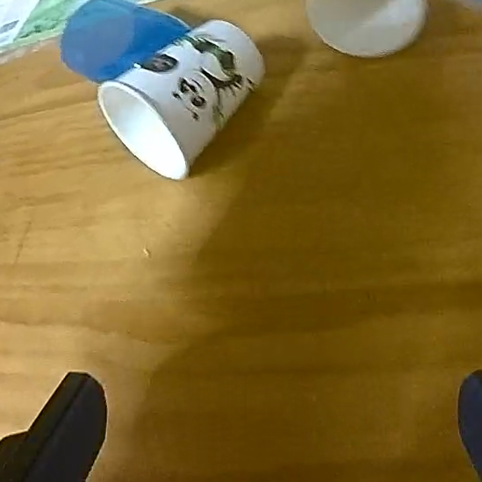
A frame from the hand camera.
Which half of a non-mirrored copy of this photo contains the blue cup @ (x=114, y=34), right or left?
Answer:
left
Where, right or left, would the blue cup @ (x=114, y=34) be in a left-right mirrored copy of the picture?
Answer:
right
